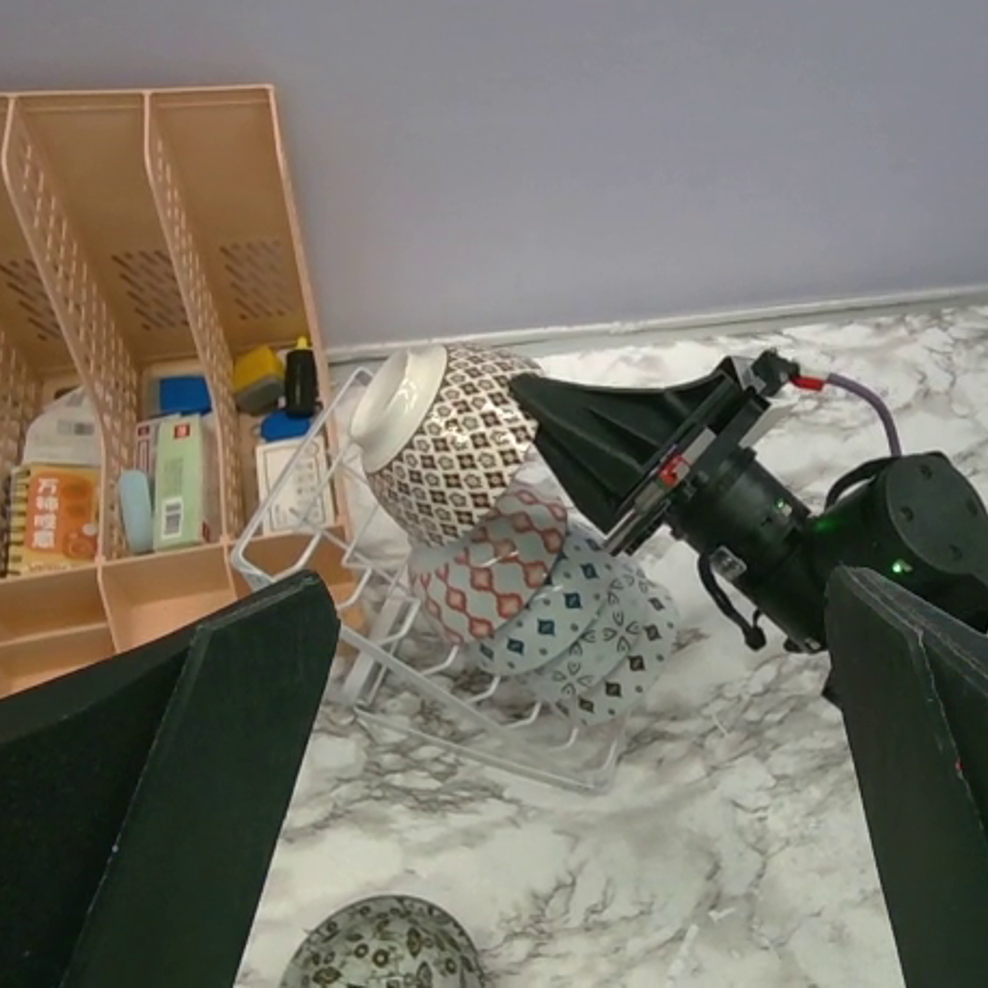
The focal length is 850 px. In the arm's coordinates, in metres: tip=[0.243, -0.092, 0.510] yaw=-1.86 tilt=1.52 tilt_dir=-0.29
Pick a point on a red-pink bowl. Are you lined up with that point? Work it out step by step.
Red-pink bowl: pixel (495, 568)
Spot straight below the gripper: (502, 968)
Gap right in the picture ≈ -0.023 m
Gap up in the picture ≈ 0.179 m
Picture right, in the arm's axes = (cos(yaw), sin(yaw)) = (cos(-1.86), sin(-1.86)) = (-0.285, -0.958)
Picture up, in the arm's axes = (-sin(yaw), cos(yaw)) = (0.958, -0.285)
Move = gap right × picture right + gap up × picture up = -0.023 × (-0.285, -0.958) + 0.179 × (0.958, -0.285) = (0.178, -0.029) m
New position = tip + move = (0.243, -0.092) + (0.178, -0.029) = (0.421, -0.121) m
Distance to move = √(0.178² + (-0.029)²) = 0.180 m
Lined up (within 0.02 m)? 0.180 ≥ 0.02, so no
